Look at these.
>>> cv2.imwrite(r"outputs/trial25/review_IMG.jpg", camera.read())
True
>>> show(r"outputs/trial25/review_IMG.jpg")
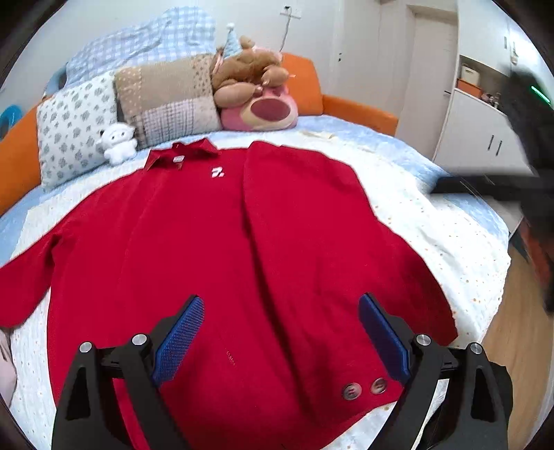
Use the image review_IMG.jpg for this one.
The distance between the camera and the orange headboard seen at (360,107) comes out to 820mm.
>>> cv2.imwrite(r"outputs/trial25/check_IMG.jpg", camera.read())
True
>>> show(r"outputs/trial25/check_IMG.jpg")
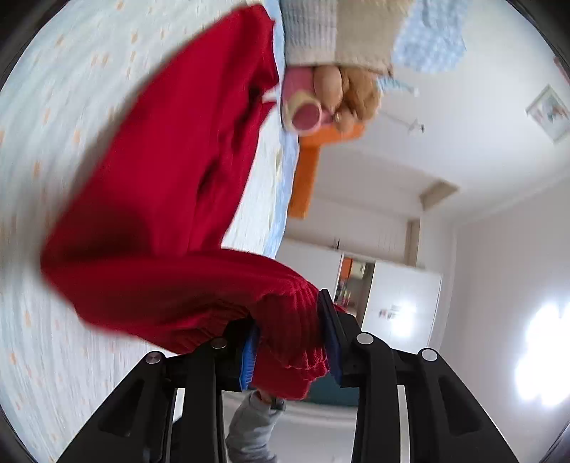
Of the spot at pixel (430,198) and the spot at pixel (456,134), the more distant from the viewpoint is the spot at pixel (430,198).
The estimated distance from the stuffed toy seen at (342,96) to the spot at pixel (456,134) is 1043mm.
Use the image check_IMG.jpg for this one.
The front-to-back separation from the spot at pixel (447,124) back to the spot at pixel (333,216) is 1482mm.
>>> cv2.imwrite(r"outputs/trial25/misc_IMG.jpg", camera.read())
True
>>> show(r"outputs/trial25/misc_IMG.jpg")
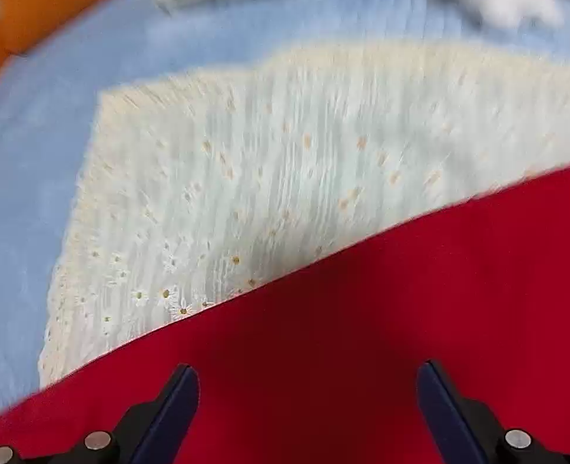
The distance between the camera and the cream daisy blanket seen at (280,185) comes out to 237mm.
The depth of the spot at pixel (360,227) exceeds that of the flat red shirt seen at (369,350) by 30mm.
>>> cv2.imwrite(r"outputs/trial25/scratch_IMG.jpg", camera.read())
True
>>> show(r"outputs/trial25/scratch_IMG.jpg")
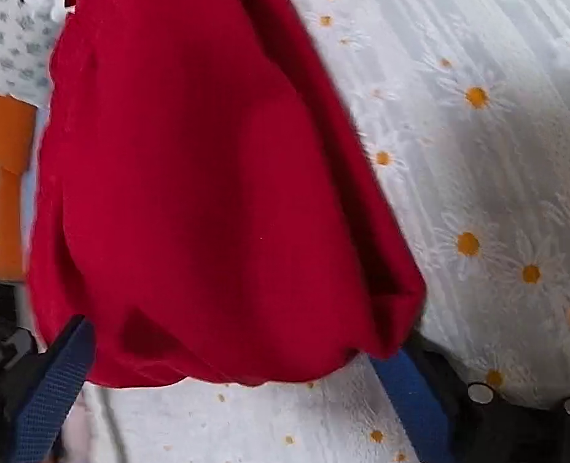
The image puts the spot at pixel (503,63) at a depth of 66mm.
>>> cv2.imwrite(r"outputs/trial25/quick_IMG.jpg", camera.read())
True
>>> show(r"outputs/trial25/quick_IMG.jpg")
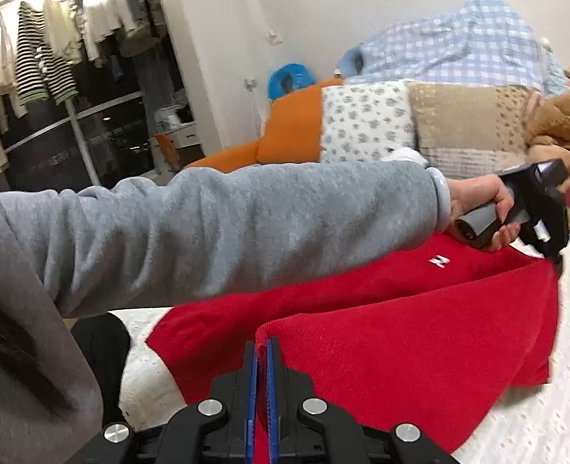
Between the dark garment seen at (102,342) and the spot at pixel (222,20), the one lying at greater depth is the spot at pixel (222,20).
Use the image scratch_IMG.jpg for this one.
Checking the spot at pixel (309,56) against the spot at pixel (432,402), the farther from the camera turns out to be the spot at pixel (309,56).
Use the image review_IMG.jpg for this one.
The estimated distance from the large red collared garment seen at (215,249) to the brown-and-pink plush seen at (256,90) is 700mm.
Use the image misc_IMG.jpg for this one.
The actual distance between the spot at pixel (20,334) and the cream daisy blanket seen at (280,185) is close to 310mm.
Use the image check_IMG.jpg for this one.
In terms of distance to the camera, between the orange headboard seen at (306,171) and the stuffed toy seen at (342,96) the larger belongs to the orange headboard.
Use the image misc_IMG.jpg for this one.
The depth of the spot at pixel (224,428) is 191mm.
